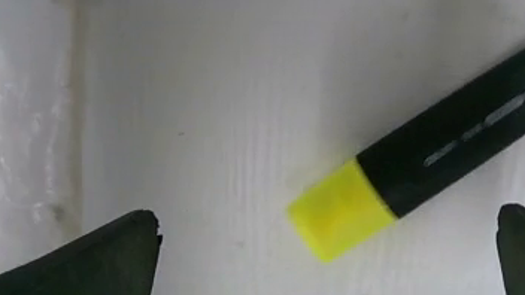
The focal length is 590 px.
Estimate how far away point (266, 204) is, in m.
0.22
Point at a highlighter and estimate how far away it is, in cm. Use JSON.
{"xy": [488, 113], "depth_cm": 19.3}
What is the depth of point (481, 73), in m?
0.20
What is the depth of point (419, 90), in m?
0.21
